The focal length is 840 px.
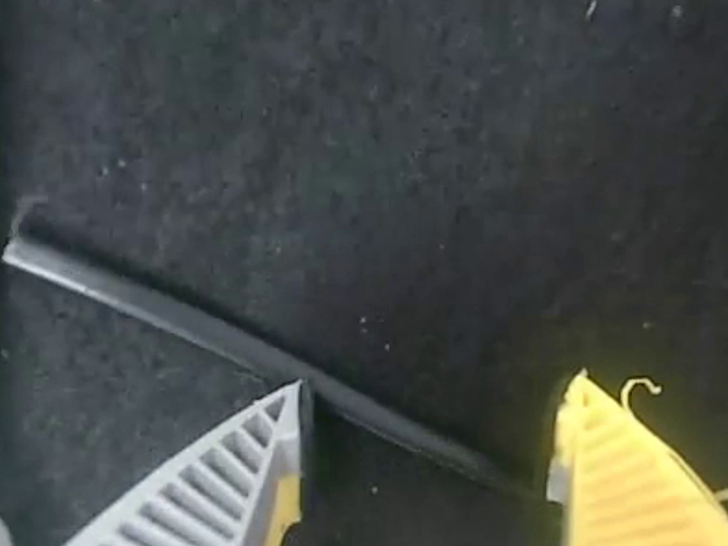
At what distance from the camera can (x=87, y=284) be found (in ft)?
0.420

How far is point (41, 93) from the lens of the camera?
4.85 inches

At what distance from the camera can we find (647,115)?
0.124 meters

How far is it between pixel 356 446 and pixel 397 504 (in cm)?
1.2

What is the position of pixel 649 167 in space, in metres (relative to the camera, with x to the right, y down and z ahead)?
(0.043, -0.016, 0.125)

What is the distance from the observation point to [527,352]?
13.2 centimetres

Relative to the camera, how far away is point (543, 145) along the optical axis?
125 mm

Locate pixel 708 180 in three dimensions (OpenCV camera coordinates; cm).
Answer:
(5.2, -1.4, 12.6)

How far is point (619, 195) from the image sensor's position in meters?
0.126

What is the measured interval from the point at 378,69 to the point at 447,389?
0.166 feet

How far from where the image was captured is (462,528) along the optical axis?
13.8 centimetres

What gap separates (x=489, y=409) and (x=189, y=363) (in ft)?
0.157

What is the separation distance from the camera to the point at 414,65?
123mm

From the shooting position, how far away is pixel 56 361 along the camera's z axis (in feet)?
0.432

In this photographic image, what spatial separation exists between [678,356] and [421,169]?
5.1 cm

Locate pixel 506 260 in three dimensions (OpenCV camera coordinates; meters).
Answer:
(0.022, -0.002, 0.129)

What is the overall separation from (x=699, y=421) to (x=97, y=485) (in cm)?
9.8

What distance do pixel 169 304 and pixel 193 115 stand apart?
0.093ft
